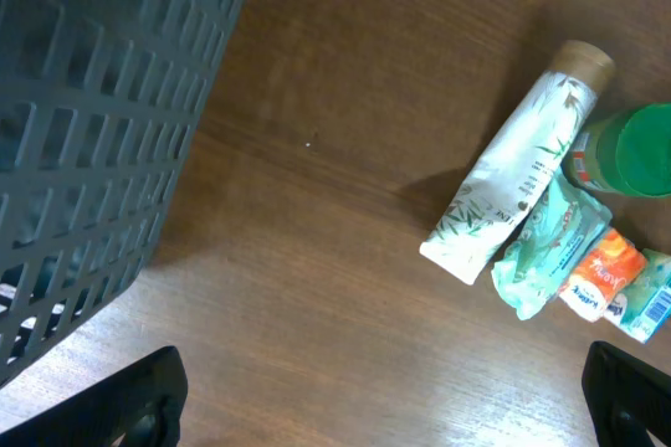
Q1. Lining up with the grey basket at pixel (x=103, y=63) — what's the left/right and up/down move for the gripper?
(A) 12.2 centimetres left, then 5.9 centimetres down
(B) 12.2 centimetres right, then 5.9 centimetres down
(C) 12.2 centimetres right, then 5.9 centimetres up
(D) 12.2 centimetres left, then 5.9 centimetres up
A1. D

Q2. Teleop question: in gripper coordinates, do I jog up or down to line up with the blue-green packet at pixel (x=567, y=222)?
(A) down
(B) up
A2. A

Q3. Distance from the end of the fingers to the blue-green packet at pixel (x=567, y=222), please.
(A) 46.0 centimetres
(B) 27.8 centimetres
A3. B

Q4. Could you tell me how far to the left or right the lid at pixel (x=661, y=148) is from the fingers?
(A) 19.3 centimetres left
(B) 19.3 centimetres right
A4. B

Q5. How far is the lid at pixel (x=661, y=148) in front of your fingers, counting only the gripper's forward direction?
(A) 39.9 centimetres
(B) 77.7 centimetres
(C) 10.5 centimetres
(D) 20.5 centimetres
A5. D

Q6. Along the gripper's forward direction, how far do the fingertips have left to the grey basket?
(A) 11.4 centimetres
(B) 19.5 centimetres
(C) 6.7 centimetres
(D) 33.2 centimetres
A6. A

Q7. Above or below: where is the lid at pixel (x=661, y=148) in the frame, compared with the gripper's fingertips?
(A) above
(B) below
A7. A

